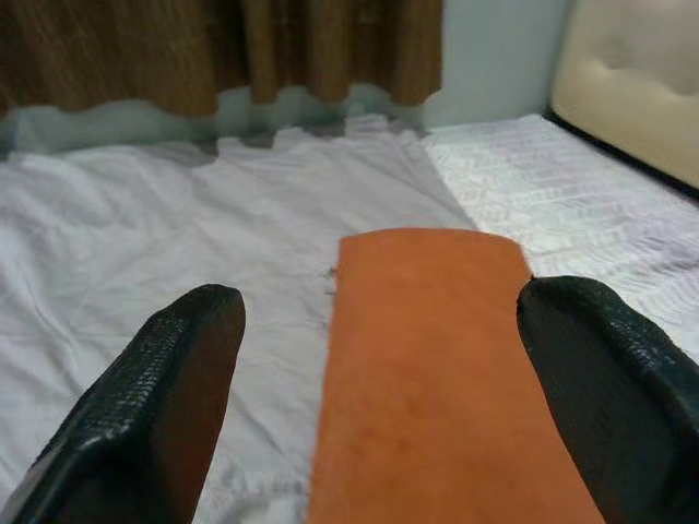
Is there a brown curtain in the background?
Yes, a brown curtain hangs at the top left of the view.
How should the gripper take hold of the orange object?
Close the two fingers gently on its opposite sides and lift it slowly.
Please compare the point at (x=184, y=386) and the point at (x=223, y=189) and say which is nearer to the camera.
The nearer to the camera, of the point at (x=184, y=386) and the point at (x=223, y=189), is the point at (x=184, y=386).
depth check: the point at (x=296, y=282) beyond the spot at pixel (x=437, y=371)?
Yes
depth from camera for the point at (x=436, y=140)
The photo places the point at (x=436, y=140) at a depth of 95.2 centimeters.
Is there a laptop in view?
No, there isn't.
